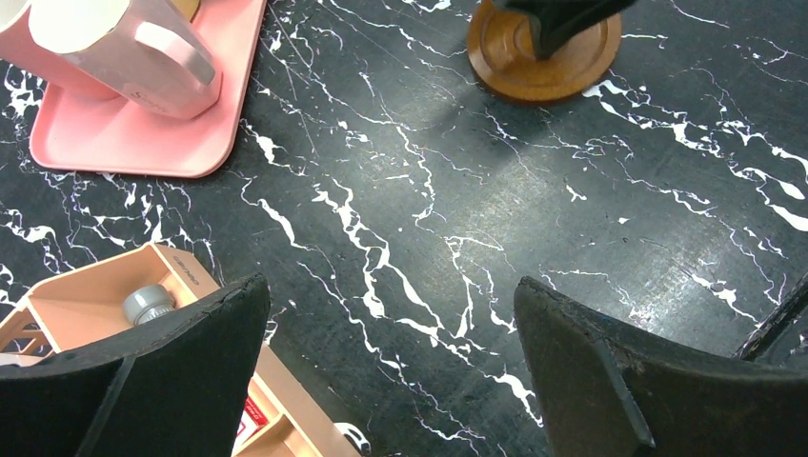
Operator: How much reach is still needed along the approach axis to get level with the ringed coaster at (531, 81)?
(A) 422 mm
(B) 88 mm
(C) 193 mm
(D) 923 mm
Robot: C
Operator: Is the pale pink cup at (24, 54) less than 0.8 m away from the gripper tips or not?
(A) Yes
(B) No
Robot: A
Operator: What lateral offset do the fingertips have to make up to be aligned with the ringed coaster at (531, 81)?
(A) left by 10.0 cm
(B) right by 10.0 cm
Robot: B
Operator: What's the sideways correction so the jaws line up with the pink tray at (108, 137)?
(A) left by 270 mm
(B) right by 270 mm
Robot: A
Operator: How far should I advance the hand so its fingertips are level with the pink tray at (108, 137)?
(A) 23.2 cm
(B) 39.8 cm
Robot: A
